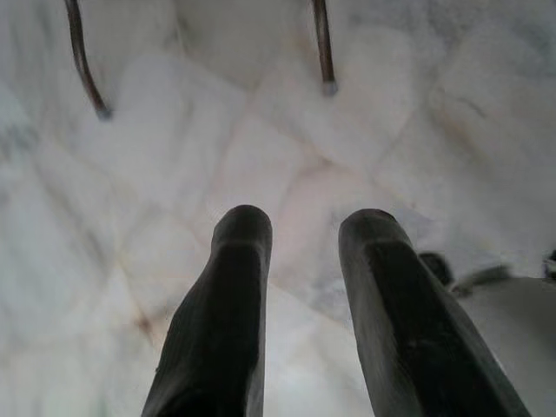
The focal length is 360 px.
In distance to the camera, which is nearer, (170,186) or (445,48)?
(445,48)

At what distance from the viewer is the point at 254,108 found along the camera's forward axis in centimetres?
66.3

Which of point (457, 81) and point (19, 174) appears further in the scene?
point (19, 174)

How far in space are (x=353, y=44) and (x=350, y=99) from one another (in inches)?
3.78

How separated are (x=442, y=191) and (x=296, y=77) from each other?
321 millimetres

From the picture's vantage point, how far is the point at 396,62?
0.609m

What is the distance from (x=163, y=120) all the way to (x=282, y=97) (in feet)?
0.792

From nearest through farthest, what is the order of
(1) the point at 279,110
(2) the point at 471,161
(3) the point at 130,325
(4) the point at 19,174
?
(2) the point at 471,161, (1) the point at 279,110, (3) the point at 130,325, (4) the point at 19,174

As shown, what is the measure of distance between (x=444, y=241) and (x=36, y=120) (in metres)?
0.874

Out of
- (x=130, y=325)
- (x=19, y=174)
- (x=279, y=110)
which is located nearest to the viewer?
(x=279, y=110)

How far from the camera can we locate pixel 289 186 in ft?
2.125

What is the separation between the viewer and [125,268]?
723 mm

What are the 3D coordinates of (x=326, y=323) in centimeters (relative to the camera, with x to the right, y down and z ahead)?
(8.0, 20.5, 63.6)

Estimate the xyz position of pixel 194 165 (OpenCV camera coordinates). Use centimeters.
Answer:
(-16.6, -8.2, 68.9)

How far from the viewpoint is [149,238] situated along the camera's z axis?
0.709m

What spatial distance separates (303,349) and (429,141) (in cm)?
42.4

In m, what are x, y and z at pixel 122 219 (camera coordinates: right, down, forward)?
(-0.320, 0.022, 0.724)

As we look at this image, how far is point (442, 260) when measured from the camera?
1.939 ft

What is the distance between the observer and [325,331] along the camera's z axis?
63.7 centimetres

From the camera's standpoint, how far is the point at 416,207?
60.0cm

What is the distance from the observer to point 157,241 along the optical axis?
70.5 centimetres

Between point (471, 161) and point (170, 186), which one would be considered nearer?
point (471, 161)

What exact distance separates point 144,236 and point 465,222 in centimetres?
58.7
